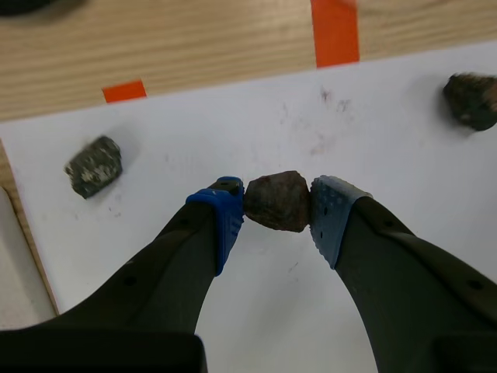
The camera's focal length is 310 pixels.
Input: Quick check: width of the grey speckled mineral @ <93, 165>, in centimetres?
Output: 2.0 centimeters
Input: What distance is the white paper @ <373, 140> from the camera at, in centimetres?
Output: 15.1 centimeters
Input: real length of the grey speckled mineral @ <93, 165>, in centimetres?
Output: 2.8 centimeters
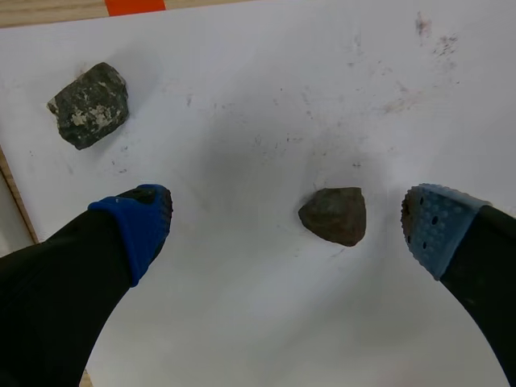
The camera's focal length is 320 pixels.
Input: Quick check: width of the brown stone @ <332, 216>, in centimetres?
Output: 2.5 centimeters
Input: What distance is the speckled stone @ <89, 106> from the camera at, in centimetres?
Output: 10.3 centimeters
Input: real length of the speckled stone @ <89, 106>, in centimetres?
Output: 2.9 centimeters
